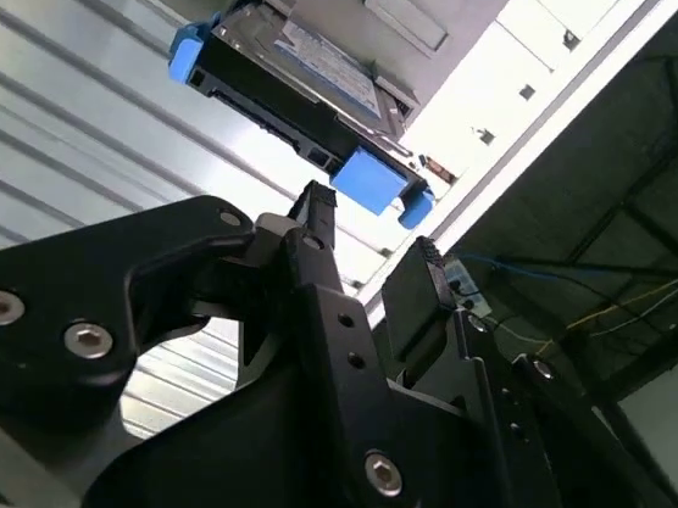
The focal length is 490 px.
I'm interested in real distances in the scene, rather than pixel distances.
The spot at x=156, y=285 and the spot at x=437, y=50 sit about 26.9 cm from each other.
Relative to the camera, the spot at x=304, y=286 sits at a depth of 9.7 cm.
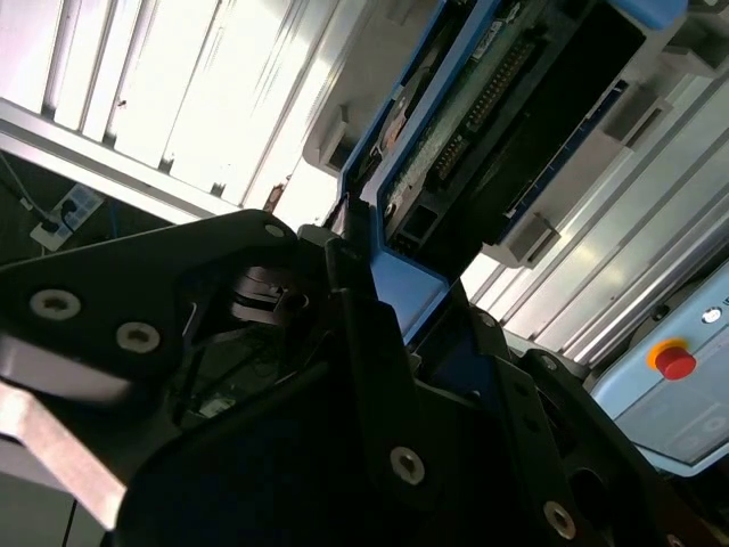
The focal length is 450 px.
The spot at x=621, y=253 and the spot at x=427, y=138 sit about 33.1 cm from each other.
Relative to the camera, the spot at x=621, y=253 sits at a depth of 39.4 cm.
